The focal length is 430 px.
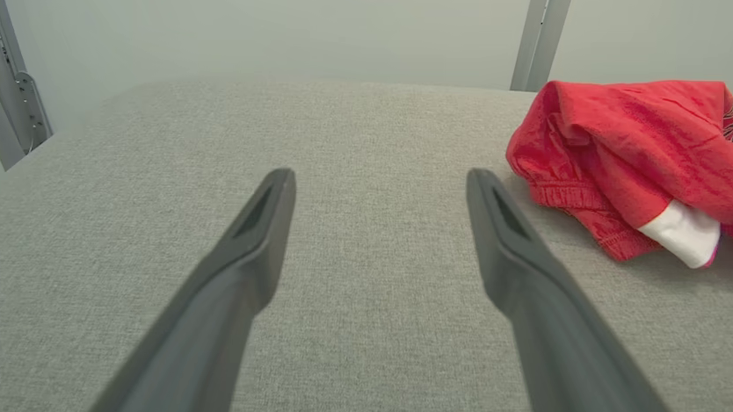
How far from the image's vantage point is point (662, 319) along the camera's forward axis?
0.26 m

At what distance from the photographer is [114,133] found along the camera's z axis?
39.3 centimetres

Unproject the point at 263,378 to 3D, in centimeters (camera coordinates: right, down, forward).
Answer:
(-5.1, 8.5, 22.1)

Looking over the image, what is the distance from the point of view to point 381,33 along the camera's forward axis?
774 mm

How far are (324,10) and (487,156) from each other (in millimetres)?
521

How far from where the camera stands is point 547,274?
78 mm

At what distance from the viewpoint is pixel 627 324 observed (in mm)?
252

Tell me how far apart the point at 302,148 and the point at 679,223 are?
0.904 feet

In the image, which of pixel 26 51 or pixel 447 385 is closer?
pixel 447 385

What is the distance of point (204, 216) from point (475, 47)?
26.11 inches

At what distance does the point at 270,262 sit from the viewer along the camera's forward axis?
85 millimetres

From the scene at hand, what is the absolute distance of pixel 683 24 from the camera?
0.76 metres

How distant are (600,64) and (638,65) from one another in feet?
0.25

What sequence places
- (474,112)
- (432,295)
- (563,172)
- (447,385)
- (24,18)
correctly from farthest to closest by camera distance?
(24,18), (474,112), (563,172), (432,295), (447,385)

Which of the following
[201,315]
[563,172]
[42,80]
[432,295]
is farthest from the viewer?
[42,80]

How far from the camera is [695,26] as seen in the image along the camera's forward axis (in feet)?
2.49

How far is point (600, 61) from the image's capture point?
80.9cm

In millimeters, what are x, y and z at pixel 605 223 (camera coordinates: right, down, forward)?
(156, 11, 280)

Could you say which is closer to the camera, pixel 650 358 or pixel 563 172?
pixel 650 358

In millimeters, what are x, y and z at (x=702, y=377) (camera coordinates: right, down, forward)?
(179, 92, 232)

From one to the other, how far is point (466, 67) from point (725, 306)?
0.64 meters

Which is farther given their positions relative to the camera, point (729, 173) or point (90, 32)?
point (90, 32)

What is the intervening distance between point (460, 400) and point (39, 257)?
26.2cm
